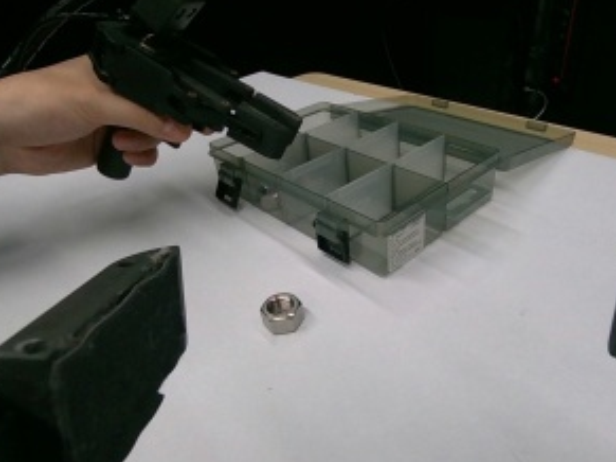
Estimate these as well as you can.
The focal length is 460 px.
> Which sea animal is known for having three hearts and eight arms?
The octopus has three hearts and eight arms.
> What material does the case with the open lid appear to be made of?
It appears to be made of translucent plastic.
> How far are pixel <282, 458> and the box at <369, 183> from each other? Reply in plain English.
The 3D distance between pixel <282, 458> and the box at <369, 183> comes to 18.3 cm.
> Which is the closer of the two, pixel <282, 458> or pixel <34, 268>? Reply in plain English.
Depth-wise, of pixel <282, 458> and pixel <34, 268>, the nearer is pixel <282, 458>.
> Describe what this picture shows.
A hand holds a black gripper device over an open, divided plastic case on a white surface, with a metal hex nut lying in front of it and a dark gripper part at the lower left.
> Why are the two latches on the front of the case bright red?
The latches aren't red; they are black.
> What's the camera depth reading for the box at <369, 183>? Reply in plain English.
The distance between the camera and the box at <369, 183> comes out to 31.5 cm.
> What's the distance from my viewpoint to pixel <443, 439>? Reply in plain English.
The camera depth at pixel <443, 439> is 19.4 cm.
